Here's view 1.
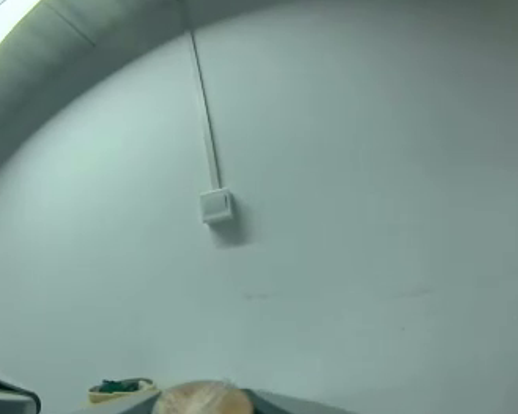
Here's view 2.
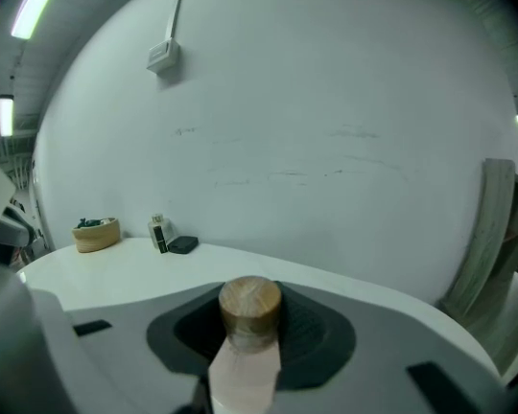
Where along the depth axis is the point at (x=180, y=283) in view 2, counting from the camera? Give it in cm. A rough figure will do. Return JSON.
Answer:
{"result_cm": 23}
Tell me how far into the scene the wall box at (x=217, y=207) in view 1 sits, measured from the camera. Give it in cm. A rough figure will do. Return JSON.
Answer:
{"result_cm": 66}
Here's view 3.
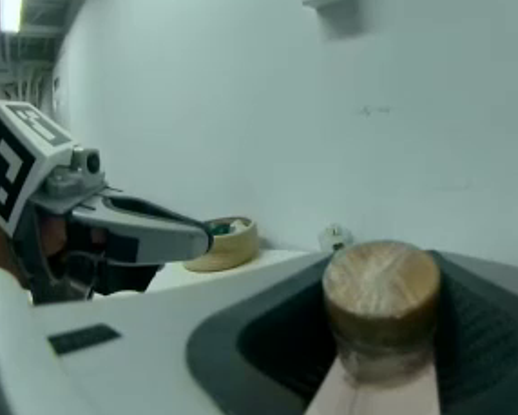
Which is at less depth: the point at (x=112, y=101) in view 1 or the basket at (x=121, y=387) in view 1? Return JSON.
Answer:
{"result": "basket at (x=121, y=387) in view 1"}
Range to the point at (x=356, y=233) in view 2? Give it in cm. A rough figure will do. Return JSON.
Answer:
{"result_cm": 33}
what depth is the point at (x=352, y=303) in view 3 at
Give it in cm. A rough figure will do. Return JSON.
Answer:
{"result_cm": 8}
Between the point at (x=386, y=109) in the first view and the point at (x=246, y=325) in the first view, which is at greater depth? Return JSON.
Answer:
{"result": "point at (x=386, y=109) in the first view"}
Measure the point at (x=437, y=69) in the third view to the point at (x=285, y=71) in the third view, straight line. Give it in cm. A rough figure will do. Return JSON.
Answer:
{"result_cm": 33}
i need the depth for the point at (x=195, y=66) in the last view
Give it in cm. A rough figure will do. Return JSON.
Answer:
{"result_cm": 79}
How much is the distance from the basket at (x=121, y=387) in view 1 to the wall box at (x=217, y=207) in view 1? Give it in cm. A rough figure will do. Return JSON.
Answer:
{"result_cm": 60}
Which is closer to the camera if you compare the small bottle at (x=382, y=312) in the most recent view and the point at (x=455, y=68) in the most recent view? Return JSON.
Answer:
{"result": "small bottle at (x=382, y=312) in the most recent view"}
